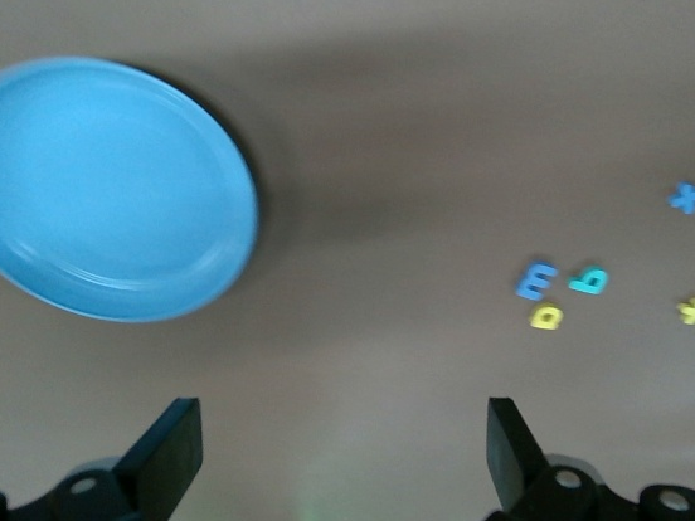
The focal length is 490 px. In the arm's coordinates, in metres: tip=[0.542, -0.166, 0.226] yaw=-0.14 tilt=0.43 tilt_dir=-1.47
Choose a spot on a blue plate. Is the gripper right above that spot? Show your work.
Blue plate: at (102, 189)
Where the gripper would land: (327, 159)
Offset right in the image ≈ -0.164 m
Offset up in the image ≈ -0.010 m
Image right, in the arm's axes = (cos(yaw), sin(yaw)) = (cos(-0.14), sin(-0.14)) = (0.990, -0.140)
Image up, in the arm's axes = (-sin(yaw), cos(yaw)) = (0.140, 0.990)
Move = offset right × image right + offset up × image up = -0.164 × (0.990, -0.140) + (-0.010) × (0.140, 0.990) = (-0.164, 0.013) m
Target = tip + move = (0.542, -0.166) + (-0.164, 0.013) = (0.378, -0.153) m
Distance to move = √((-0.164)² + 0.013²) = 0.165 m
Lined up (within 0.02 m)? 0.165 ≥ 0.02, so no
